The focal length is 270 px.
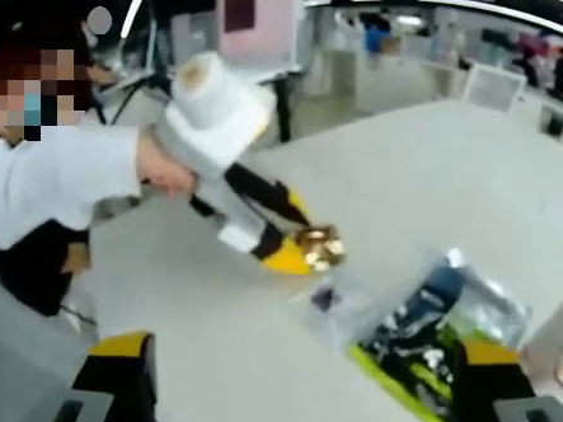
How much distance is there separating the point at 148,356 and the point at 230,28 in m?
0.745

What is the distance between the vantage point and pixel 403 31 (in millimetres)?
2518

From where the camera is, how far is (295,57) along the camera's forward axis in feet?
1.600

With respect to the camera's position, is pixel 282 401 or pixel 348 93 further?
pixel 348 93

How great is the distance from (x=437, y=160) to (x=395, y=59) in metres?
2.261

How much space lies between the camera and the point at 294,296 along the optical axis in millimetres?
237

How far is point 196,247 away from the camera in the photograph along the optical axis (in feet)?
0.997

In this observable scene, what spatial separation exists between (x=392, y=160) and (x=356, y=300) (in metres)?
0.291

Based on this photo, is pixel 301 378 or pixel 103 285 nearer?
pixel 301 378

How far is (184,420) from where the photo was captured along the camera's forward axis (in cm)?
14.8

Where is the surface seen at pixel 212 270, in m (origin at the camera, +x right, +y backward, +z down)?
(-0.072, -0.273, 0.061)

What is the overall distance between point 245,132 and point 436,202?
0.920 feet

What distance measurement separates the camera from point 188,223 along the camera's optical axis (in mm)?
342

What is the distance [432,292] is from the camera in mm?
212

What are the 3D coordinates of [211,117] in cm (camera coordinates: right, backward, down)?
(-4.6, -16.4, -6.0)

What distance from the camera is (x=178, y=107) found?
0.534ft

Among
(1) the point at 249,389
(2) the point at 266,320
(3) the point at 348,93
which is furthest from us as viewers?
(3) the point at 348,93
